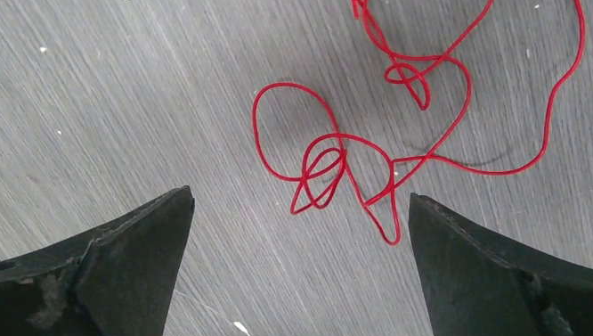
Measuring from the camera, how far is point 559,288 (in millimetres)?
61

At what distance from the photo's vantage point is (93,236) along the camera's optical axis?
97 mm

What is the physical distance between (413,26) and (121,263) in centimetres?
16.6

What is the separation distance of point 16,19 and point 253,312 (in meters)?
0.233

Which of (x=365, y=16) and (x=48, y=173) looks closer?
(x=365, y=16)

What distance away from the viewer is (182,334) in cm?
29.9

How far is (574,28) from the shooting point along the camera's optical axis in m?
0.179

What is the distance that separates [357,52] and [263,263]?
0.149 m

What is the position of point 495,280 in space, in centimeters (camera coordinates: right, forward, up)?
(4.3, 8.2, -2.4)

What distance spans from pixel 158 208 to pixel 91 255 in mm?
36

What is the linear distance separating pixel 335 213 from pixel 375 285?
61 millimetres

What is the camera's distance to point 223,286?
27.3 cm

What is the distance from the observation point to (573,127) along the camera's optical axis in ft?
0.650

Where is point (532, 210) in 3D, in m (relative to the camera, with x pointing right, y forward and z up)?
(0.138, 0.221, -0.025)

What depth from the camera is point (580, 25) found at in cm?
17.8

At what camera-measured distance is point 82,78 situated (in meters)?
0.221

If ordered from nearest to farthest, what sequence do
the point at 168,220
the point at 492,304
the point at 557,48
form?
the point at 492,304 < the point at 168,220 < the point at 557,48

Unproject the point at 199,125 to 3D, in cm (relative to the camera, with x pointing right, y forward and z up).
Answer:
(-5.7, 22.5, 2.5)

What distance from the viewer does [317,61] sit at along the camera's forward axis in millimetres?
201

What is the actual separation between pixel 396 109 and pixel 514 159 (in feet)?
0.236

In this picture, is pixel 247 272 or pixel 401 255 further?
pixel 247 272

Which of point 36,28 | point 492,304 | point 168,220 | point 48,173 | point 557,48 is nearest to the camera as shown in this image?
point 492,304

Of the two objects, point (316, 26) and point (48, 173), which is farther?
point (48, 173)
